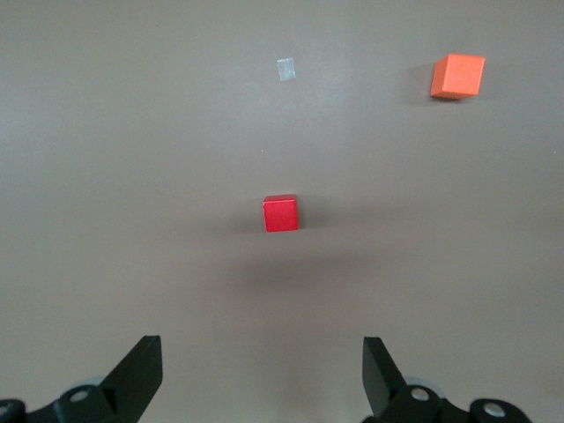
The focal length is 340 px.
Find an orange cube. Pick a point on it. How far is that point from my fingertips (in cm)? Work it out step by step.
Where the fingertips would meet: at (263, 344), depth ≈ 16.4 cm
Orange cube: at (457, 76), depth ≈ 46.4 cm
Ahead = object depth - fingertip depth = 46.4 - 16.4 = 30.0 cm
Right of the fingertips ≈ 24.8 cm
Down from the fingertips ≈ -25.3 cm
Straight-line distance = √(ahead² + right² + down²) = √(30.0² + 24.8² + (-25.3)²) = 46.4 cm
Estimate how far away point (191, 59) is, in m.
0.516
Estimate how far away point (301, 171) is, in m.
0.545
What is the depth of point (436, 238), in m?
0.558
